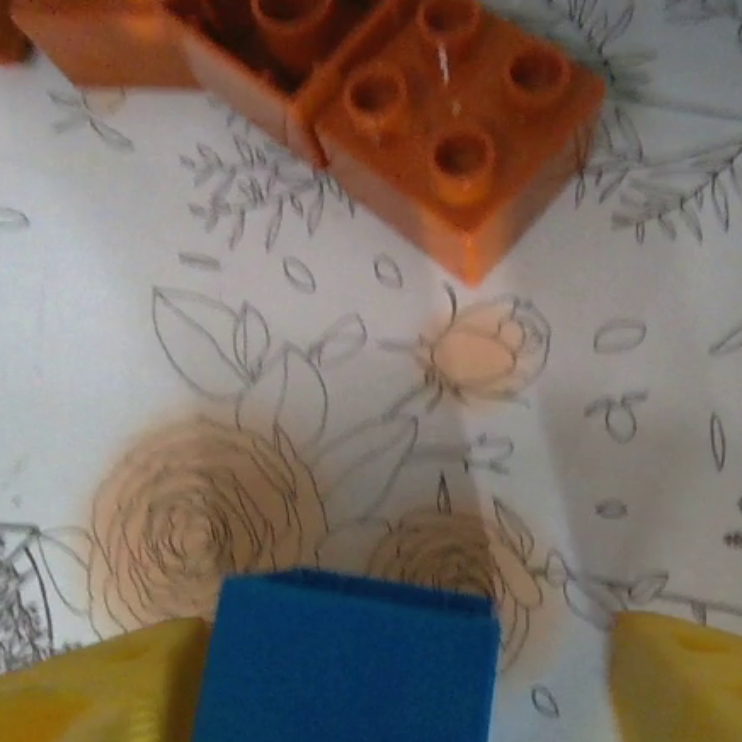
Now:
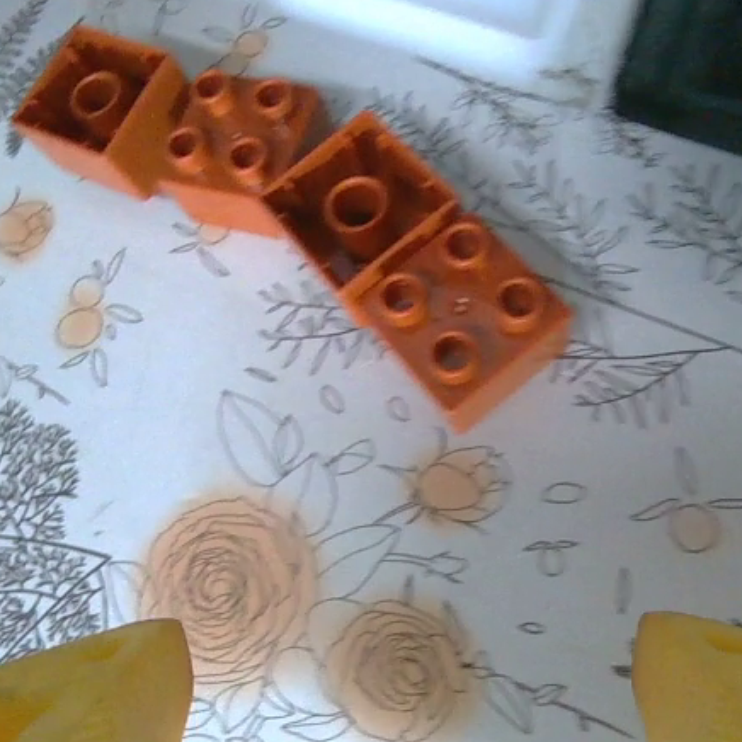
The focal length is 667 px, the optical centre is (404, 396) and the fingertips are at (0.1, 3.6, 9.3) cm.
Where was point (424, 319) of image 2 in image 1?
[410, 124]
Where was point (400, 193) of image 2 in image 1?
out of view
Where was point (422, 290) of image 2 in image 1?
[402, 86]
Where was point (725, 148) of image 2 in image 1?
out of view
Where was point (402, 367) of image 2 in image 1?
[384, 212]
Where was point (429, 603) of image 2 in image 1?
[474, 504]
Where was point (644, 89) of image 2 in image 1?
out of view
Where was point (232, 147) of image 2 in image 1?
out of view
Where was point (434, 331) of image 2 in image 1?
[427, 138]
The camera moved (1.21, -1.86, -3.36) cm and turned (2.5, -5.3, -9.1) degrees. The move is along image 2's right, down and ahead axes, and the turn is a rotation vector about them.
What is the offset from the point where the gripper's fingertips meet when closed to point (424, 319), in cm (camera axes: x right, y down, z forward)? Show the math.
Match in image 1: (410, 124)
Lens distortion: small
With the camera's turn undone = (410, 124) rotated by (-2.5, 5.3, 9.1) degrees = (511, 164)
Shift in y = 164 - 319 = -155 px
Pixels from centre = 164 - 396 = -232 px
Depth = (focal length · move down - pixels from centre · move ahead) / shift = (667 · (-1.86) - (-232) · (-3.36)) / (-155) = (-1240.62 - 779.52) / (-155) = -2020.14 / (-155) = 13.0 cm
Right of the camera = (x - centre x) · depth / focal length = (424 - 404) · 13.0 / 667 = 0.4 cm
Down from the camera = (y - centre y) · depth / focal length = (319 - 396) · 13.0 / 667 = -1.5 cm
Offset = (right, down, depth) - fingertips = (0.4, -1.5, 13.0) - (0.1, 3.6, 9.3) = (0.3, -5.1, 3.7) cm
Between the fingers? no
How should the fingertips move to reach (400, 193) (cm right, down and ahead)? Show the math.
Match in image 1: out of view, so can't triangulate
Depth ≈ 14.0 cm
Right of the camera = (x - centre x) · depth / focal length = (400 - 404) · 14.0 / 667 = -0.1 cm
Down from the camera = (y - centre y) · depth / focal length = (193 - 396) · 14.0 / 667 = -4.3 cm
Offset = (right, down, depth) - fingertips = (-0.1, -4.3, 14.0) - (0.1, 3.6, 9.3) = (-0.2, -7.9, 4.7) cm
Between the fingers? no
